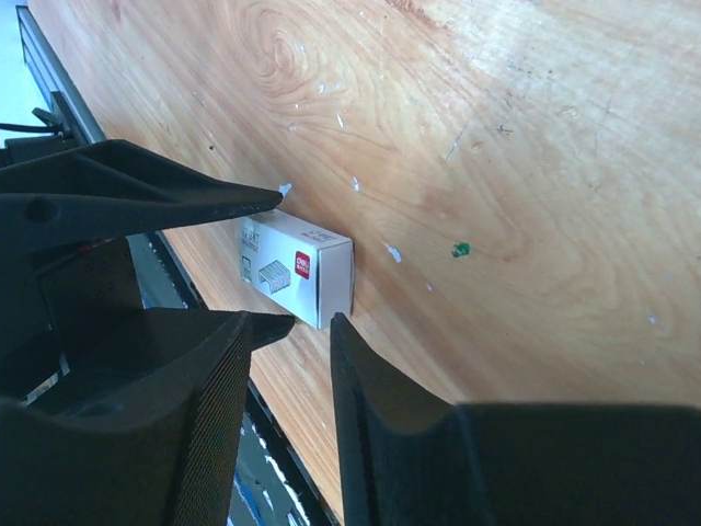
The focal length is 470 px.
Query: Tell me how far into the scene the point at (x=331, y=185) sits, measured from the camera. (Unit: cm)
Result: Approximately 16.5 cm
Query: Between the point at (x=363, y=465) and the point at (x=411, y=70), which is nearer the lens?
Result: The point at (x=363, y=465)
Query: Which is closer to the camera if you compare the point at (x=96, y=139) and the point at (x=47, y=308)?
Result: The point at (x=47, y=308)
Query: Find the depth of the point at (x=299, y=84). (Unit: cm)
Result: Approximately 16.5 cm
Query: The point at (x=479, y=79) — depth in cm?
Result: Approximately 11.3 cm
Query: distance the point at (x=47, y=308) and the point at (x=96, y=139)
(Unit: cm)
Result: Approximately 30.1 cm
